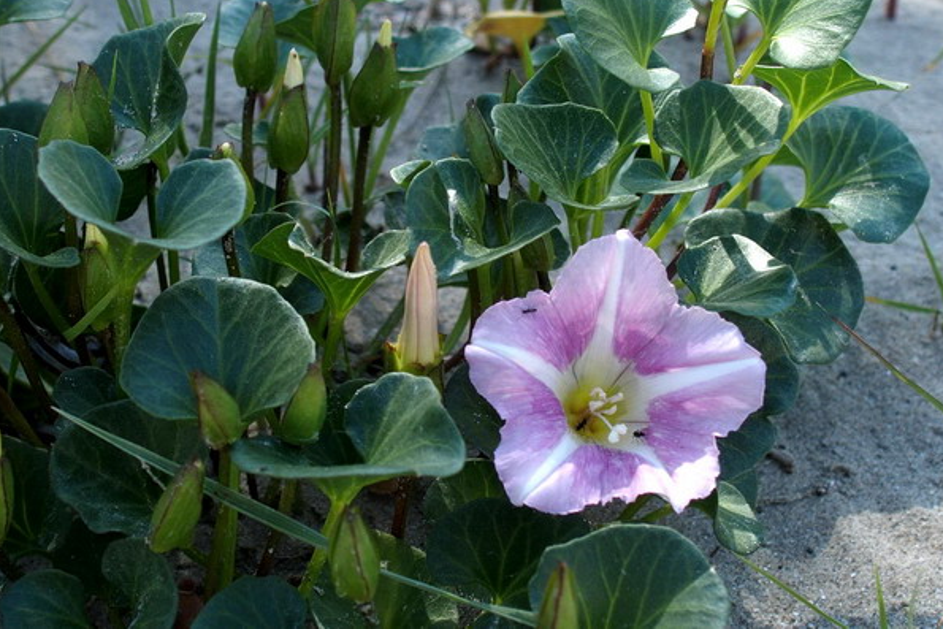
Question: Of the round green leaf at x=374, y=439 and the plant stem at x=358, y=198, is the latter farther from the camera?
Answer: yes

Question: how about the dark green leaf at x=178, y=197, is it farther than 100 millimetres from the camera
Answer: yes

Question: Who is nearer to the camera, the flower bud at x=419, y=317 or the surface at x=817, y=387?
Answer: flower bud at x=419, y=317

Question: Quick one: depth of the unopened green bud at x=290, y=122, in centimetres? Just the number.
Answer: 34.2

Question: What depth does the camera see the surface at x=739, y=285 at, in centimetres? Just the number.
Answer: 32.9

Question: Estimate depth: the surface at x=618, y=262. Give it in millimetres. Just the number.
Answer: 317

